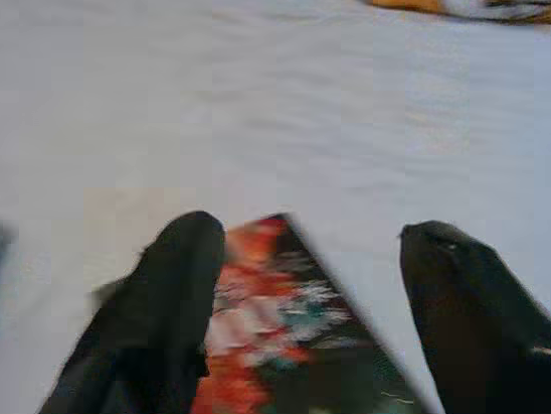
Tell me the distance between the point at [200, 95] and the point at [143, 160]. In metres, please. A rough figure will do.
0.13 m
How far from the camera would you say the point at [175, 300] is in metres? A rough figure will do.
0.07 m
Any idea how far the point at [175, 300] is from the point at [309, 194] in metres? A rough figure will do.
0.28 m
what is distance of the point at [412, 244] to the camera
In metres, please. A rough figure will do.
0.10 m
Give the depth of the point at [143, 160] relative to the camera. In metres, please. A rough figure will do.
0.38 m
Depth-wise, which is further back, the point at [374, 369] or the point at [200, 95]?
the point at [200, 95]
